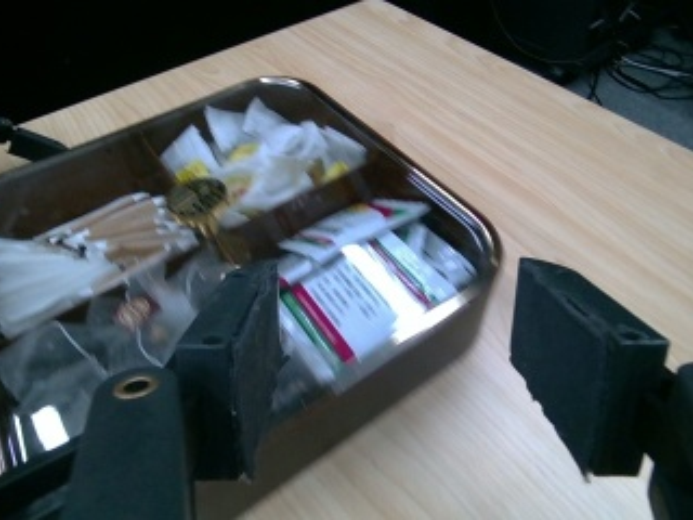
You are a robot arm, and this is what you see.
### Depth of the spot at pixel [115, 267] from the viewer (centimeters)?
Measured from the camera, the spot at pixel [115, 267] is 26.4 cm away.

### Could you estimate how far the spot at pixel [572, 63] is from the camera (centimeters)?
The spot at pixel [572, 63] has a depth from the camera of 153.9 cm.

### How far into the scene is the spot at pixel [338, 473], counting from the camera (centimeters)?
Relative to the camera, the spot at pixel [338, 473] sits at a depth of 23.9 cm.

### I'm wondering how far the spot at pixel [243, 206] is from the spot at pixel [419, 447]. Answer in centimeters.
The vector from the spot at pixel [419, 447] to the spot at pixel [243, 206] has a length of 17.5 cm.

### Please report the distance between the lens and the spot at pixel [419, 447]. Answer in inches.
The spot at pixel [419, 447] is at a depth of 9.6 in.

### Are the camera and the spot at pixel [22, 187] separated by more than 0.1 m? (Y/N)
Y

